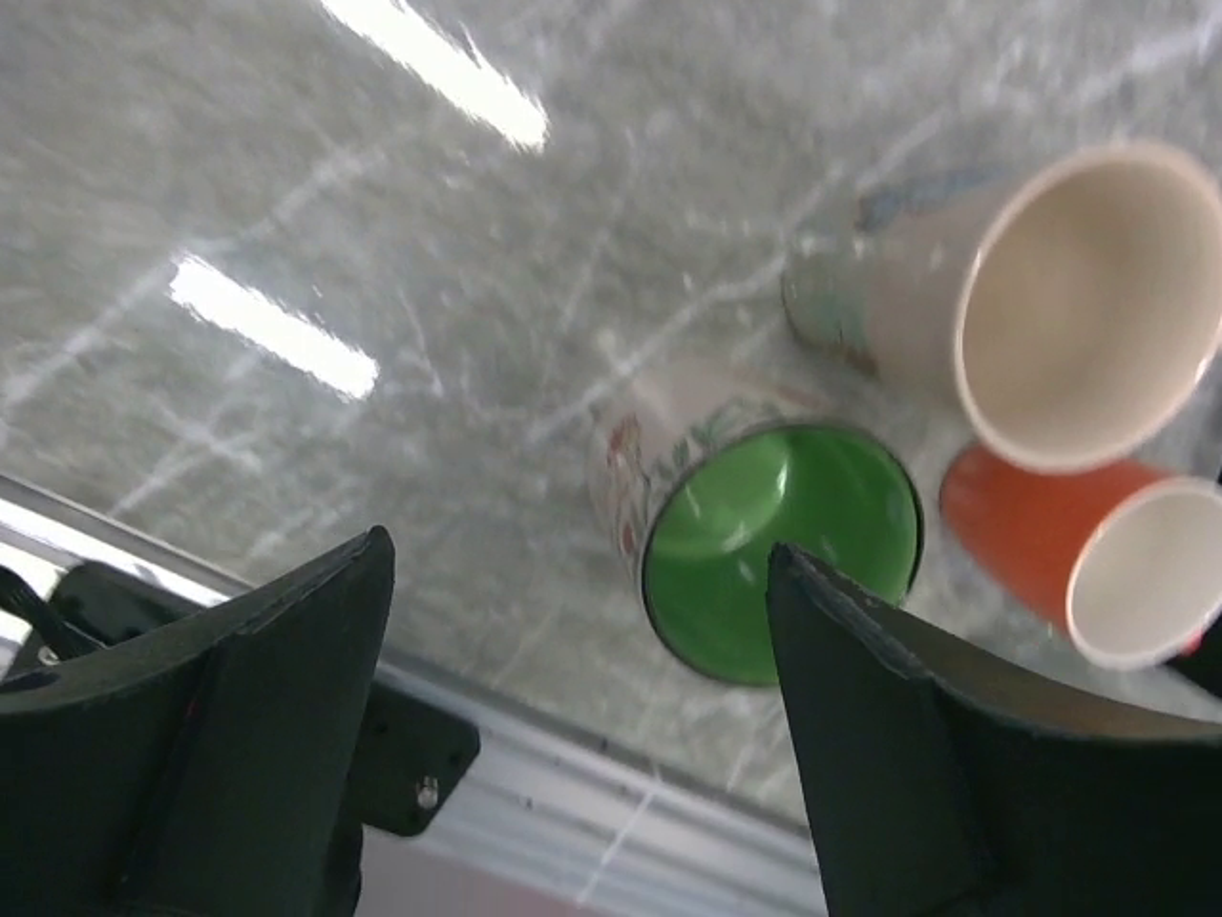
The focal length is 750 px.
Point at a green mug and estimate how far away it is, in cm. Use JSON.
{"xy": [804, 488], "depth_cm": 33.3}
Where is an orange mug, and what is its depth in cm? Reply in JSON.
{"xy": [1058, 553], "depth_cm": 29.9}
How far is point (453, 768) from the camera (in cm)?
37.3
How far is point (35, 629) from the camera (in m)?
0.308
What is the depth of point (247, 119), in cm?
27.5
